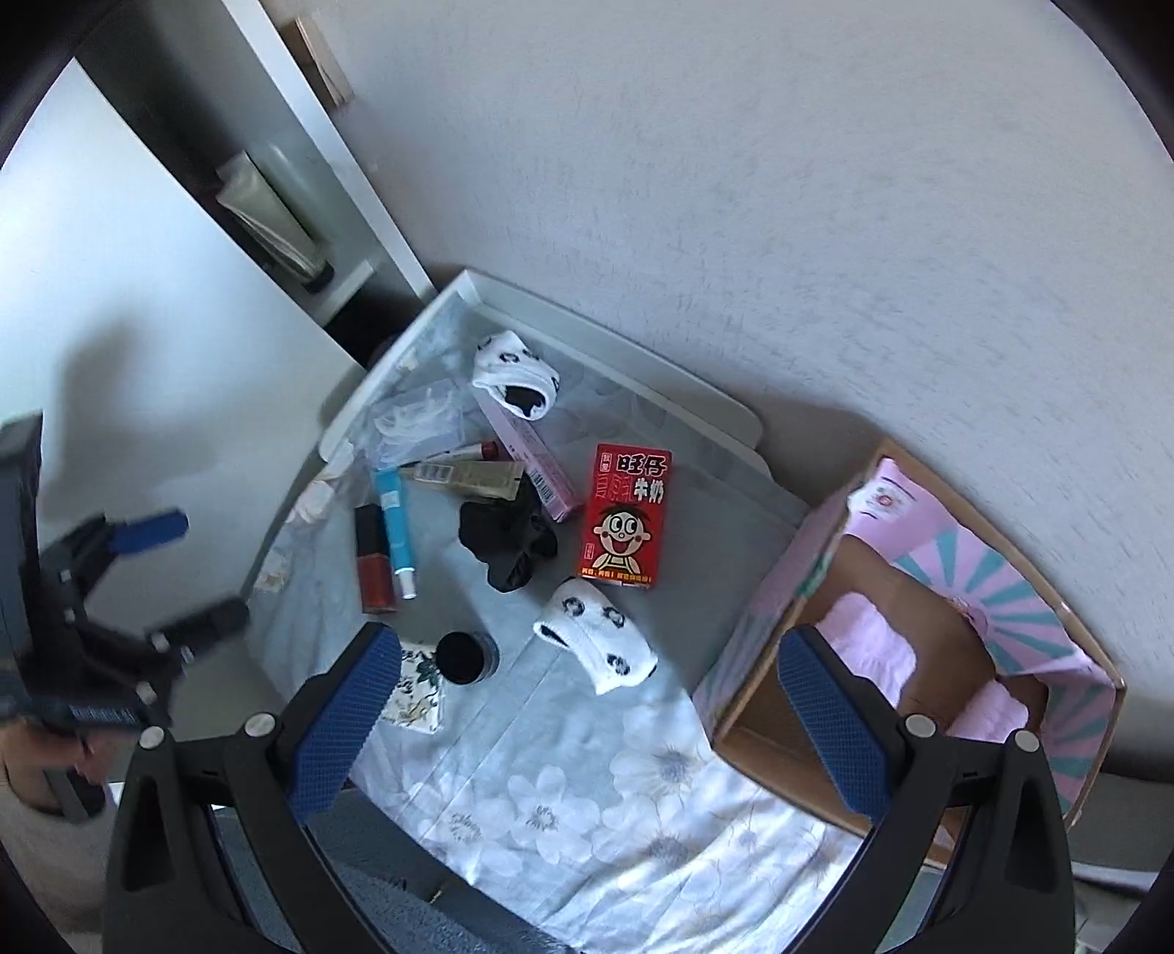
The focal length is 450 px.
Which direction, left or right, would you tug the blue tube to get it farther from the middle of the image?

Left.

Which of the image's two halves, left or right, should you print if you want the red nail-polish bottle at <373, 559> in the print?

Left.

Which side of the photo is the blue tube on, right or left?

Left.

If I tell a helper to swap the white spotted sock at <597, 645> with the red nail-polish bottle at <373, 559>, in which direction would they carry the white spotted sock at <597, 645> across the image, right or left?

Left.

